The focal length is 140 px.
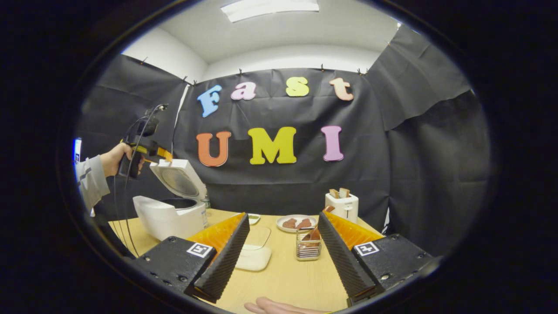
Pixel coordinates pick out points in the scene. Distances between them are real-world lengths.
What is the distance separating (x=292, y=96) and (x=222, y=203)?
1144 mm

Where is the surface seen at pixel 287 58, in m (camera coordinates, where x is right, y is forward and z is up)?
(0.076, 1.301, 1.432)

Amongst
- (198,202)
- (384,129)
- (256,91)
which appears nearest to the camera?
(198,202)

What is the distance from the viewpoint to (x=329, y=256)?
1.069 ft

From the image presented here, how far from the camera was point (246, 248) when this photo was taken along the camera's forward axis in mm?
386

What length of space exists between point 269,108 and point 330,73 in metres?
0.765

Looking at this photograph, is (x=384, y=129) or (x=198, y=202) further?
(x=384, y=129)

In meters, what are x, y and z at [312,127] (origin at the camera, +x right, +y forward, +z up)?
(0.242, 1.019, 0.283)

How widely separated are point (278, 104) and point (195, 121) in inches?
29.77

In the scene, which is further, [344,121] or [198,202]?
[344,121]

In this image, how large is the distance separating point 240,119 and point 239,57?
1445 mm

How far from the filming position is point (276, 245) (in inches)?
17.16

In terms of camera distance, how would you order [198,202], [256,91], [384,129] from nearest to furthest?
[198,202]
[384,129]
[256,91]

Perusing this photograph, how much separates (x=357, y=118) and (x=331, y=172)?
1.798ft

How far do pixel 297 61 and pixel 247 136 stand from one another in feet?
4.090

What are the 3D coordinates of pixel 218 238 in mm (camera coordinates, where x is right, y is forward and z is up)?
(-50, 87, -71)

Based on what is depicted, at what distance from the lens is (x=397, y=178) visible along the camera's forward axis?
29.49 inches

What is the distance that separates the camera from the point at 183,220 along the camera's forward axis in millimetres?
363

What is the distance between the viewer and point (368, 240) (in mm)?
73

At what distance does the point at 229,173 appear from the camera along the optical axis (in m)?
1.032

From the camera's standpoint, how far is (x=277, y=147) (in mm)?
1036

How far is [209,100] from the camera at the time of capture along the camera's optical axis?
1063 millimetres
